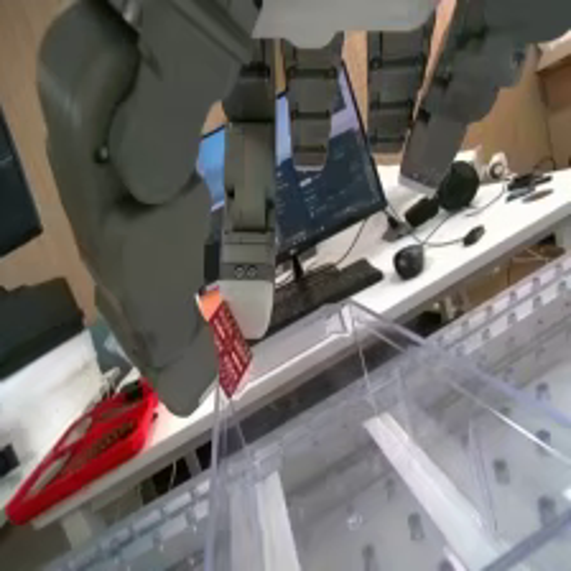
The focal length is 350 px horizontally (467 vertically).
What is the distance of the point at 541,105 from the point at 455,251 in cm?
297.0

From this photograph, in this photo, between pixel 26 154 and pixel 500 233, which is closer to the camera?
pixel 500 233

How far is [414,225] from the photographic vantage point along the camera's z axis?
0.99 metres

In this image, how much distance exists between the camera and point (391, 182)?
1000 millimetres

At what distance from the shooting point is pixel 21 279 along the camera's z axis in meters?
2.38

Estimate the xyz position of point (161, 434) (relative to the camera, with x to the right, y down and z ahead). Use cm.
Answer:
(-20.7, 18.4, 56.7)

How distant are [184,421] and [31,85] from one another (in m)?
2.59

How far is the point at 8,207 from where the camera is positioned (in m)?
0.89

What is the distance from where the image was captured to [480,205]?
0.91m

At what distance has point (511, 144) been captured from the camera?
2.83 metres

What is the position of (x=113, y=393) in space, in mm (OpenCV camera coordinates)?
(-563, 264, 1114)

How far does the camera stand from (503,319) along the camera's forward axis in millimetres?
280

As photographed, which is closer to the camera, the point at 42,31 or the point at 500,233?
the point at 500,233

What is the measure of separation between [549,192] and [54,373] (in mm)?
1224

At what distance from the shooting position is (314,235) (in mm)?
938

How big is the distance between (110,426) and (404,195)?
872 millimetres

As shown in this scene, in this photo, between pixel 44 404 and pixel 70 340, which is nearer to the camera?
pixel 44 404
